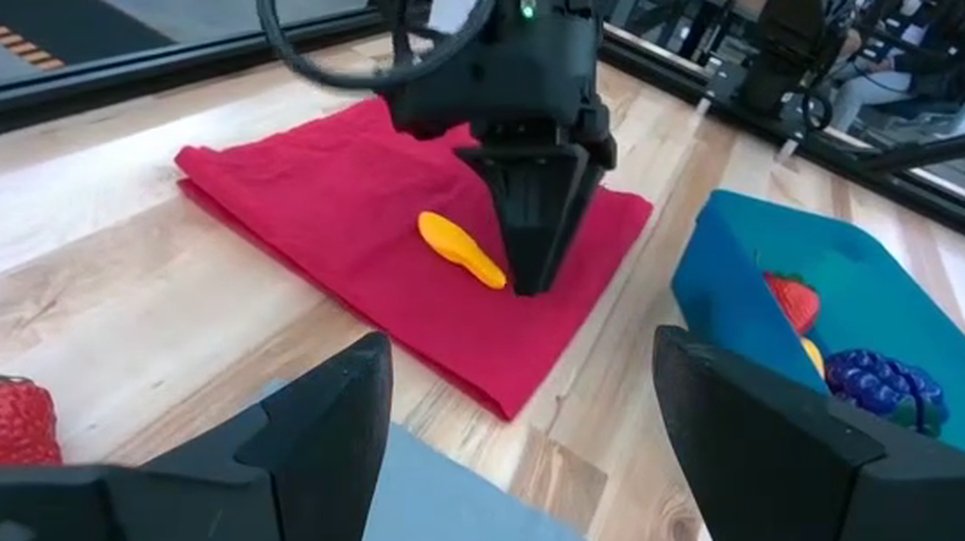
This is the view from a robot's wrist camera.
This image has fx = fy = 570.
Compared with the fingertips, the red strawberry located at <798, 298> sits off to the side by 19.3 centimeters right.
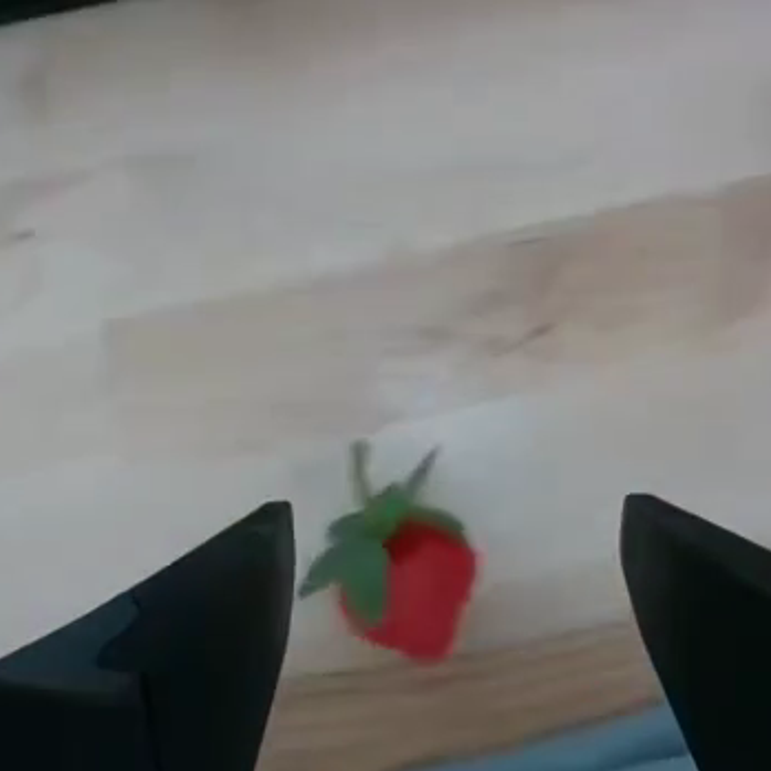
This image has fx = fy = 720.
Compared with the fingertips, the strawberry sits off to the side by 0.8 centimeters left.
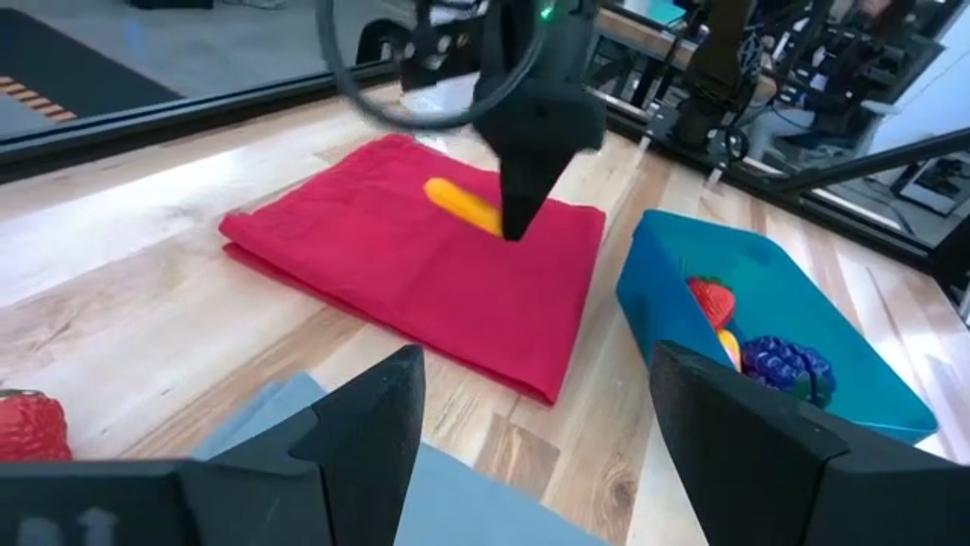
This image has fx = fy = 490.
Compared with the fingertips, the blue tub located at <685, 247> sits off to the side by 14.6 centimeters right.
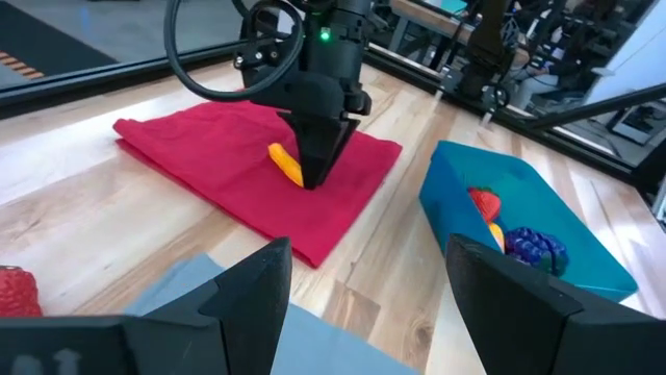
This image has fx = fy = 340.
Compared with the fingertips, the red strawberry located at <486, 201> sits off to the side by 15.2 centimeters right.
